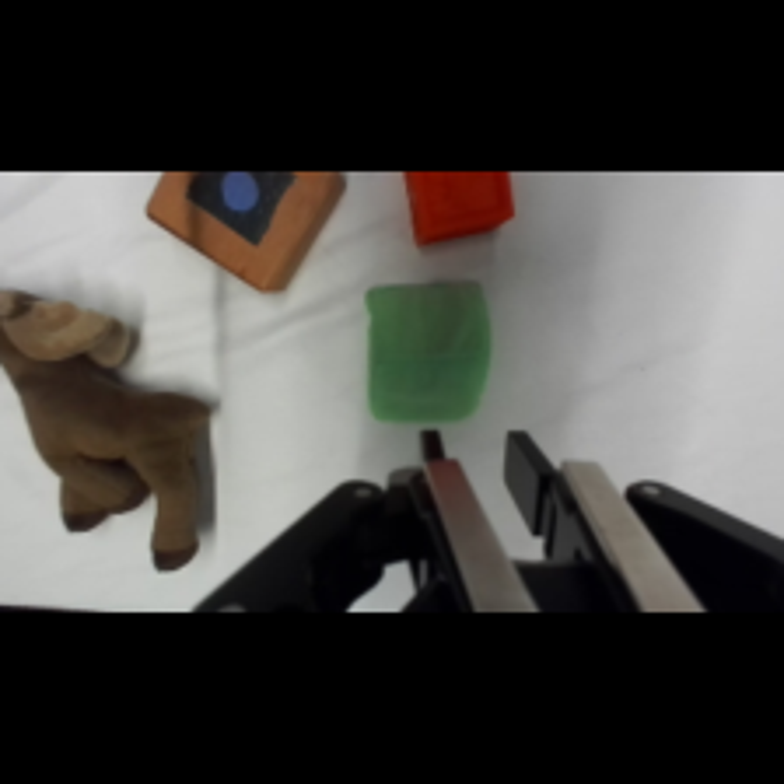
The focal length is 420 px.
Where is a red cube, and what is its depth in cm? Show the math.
Pixel: (446, 204)
Edge pixels: (414, 208), (512, 208)
Size in pixels = 512 - 414 = 98 px
Physical size ≈ 5.7 cm
Distance = focal length × physical size / size in pixels = 420 × 5.7 / 98 = 24.4 cm
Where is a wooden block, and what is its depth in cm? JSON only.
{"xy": [260, 225], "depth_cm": 26.3}
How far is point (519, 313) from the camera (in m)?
0.313
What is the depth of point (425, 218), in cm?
24.8
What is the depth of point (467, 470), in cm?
34.1
